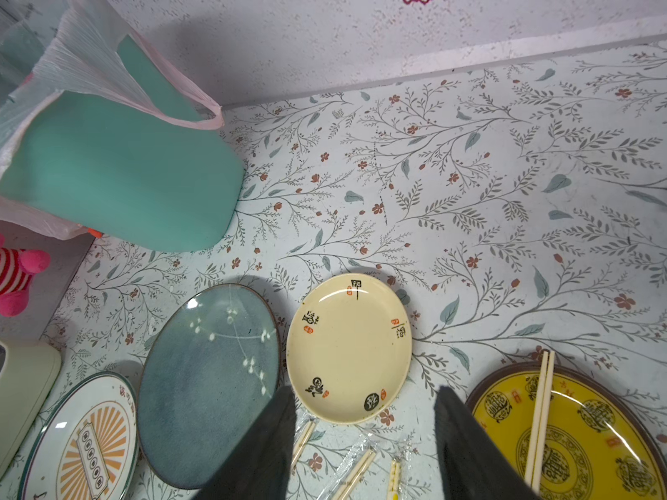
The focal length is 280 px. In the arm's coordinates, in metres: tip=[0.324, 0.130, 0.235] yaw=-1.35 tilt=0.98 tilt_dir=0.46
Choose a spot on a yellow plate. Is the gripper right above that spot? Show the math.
Yellow plate: pixel (349, 336)
Where the gripper would land: (438, 402)
Error right in the image ≈ -0.096 m
Error up in the image ≈ 0.065 m
Image right, in the arm's axes = (cos(yaw), sin(yaw)) = (cos(-1.35), sin(-1.35)) = (0.219, -0.976)
Image up, in the arm's axes = (-sin(yaw), cos(yaw)) = (0.976, 0.219)
Move = error right × image right + error up × image up = -0.096 × (0.219, -0.976) + 0.065 × (0.976, 0.219) = (0.042, 0.108) m
Target = tip + move = (0.324, 0.130) + (0.042, 0.108) = (0.366, 0.238) m
Length of the move = √(0.042² + 0.108²) = 0.116 m
Lined up (within 0.02 m)? 0.116 ≥ 0.02, so no
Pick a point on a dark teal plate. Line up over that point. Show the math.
Dark teal plate: pixel (211, 370)
Where the gripper would land: (438, 402)
Error right in the image ≈ -0.289 m
Error up in the image ≈ 0.031 m
Image right, in the arm's axes = (cos(yaw), sin(yaw)) = (cos(-1.35), sin(-1.35)) = (0.219, -0.976)
Image up, in the arm's axes = (-sin(yaw), cos(yaw)) = (0.976, 0.219)
Move = error right × image right + error up × image up = -0.289 × (0.219, -0.976) + 0.031 × (0.976, 0.219) = (-0.033, 0.289) m
Target = tip + move = (0.324, 0.130) + (-0.033, 0.289) = (0.291, 0.419) m
Length of the move = √((-0.033)² + 0.289²) = 0.291 m
Lined up before the move (within 0.02 m)? 0.291 ≥ 0.02, so no
